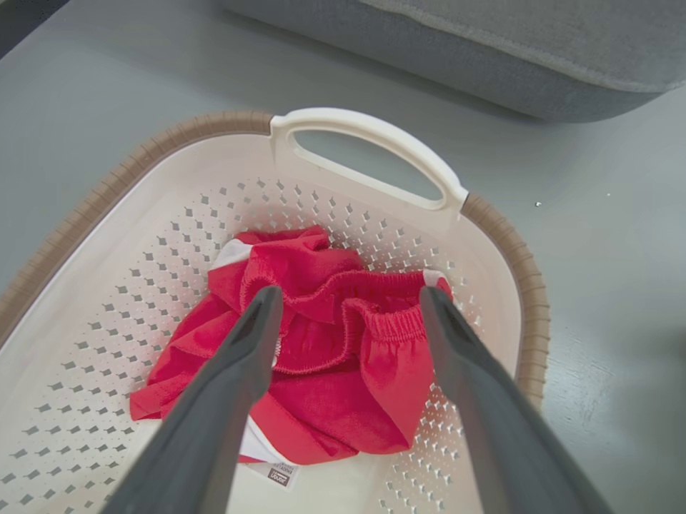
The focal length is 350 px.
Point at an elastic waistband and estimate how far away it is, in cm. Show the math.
Pixel: (359, 323)
Edges: (336, 275), (360, 354)
Apparent span = √((360 − 336)² + (354 − 275)²) = 83 px
Actual span ≈ 5.8 cm
Distance from the camera = focal length × actual span / apparent span = 350 × 5.8 / 83 = 24.5 cm
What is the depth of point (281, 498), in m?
0.268
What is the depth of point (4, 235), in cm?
36.8
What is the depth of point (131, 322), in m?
0.244
